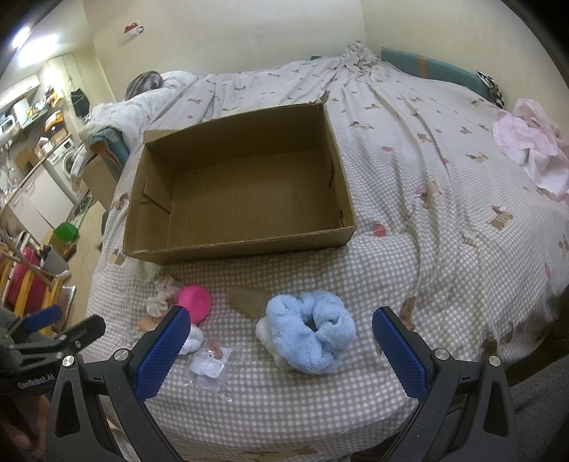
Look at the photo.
**Question:** Looking from the camera, how much further away is the surface at <206, 151> than the surface at <437, 213> in inches? Digits only.
**Answer:** 2.9

**Question:** What's the 3D distance the surface at <153, 171> to the surface at <397, 107> in inches? Digits only.
**Answer:** 27.2

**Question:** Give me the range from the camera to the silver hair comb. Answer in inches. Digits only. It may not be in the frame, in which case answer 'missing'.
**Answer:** missing

